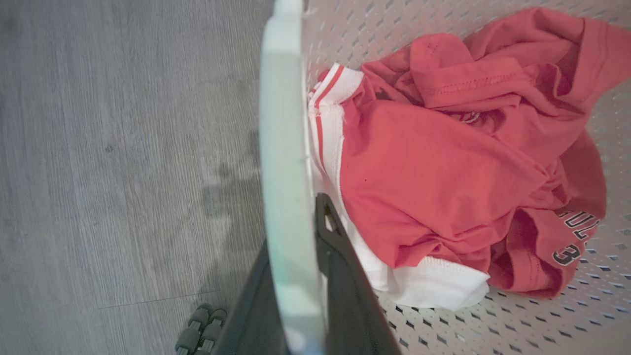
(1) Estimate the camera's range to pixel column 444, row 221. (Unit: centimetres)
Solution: 16.2 cm
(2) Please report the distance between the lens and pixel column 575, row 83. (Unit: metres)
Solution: 0.144 m
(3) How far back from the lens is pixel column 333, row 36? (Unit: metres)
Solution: 0.134 m
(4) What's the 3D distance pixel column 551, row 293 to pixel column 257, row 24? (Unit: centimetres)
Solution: 45.1 cm
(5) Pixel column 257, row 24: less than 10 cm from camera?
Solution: no
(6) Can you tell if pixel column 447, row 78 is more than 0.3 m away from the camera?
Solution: no
